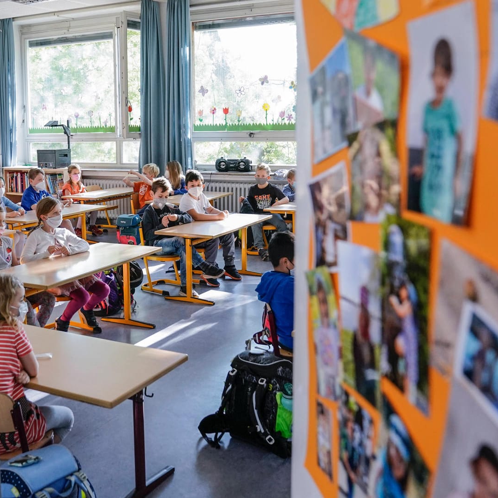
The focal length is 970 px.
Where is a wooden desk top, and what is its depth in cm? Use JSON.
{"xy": [97, 367], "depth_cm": 398.7}
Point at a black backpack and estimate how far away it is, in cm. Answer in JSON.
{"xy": [255, 403], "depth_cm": 457.1}
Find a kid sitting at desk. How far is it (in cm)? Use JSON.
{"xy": [18, 365], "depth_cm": 389.9}
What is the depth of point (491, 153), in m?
1.759
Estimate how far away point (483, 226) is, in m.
1.772
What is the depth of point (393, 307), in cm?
192.1
